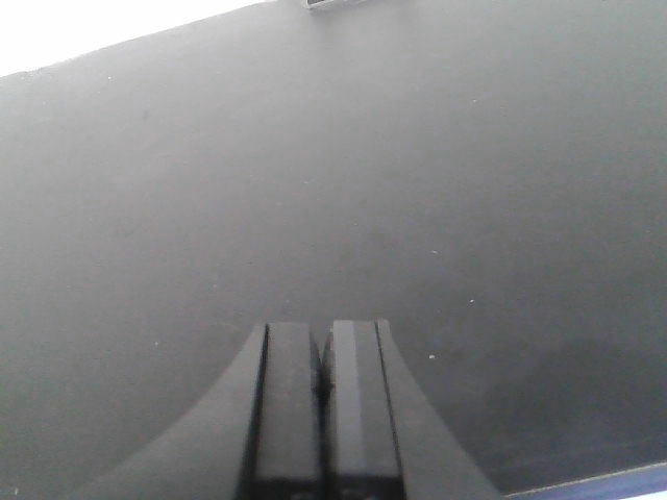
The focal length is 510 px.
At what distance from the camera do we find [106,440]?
261mm

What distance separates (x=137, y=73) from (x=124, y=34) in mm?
155

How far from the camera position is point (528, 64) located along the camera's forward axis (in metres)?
0.45

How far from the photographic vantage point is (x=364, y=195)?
36.2cm

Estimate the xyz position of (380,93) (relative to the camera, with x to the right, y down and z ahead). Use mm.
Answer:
(54, -123, 472)

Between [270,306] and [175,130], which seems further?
[175,130]

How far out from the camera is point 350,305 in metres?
0.29

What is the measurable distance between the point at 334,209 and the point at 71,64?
1.989 feet

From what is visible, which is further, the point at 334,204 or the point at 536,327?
the point at 334,204

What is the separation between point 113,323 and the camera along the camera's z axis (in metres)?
0.33

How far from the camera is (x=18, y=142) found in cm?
59.9

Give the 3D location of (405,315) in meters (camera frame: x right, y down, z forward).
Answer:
(0.045, 0.047, 0.275)

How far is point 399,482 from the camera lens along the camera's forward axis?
7.0 cm

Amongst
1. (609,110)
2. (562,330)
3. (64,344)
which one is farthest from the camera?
(609,110)

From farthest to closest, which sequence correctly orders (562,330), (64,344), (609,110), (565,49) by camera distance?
1. (565,49)
2. (609,110)
3. (64,344)
4. (562,330)

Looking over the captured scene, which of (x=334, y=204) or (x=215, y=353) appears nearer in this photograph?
(x=215, y=353)

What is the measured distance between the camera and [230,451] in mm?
72

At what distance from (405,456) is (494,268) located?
22.6 cm

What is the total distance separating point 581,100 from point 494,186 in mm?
117

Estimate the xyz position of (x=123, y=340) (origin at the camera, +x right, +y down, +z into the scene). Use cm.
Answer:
(-11.9, 6.8, 31.1)

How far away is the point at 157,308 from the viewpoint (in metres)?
0.33

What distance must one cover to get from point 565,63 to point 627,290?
9.94 inches

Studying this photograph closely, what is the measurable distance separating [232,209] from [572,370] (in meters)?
0.25
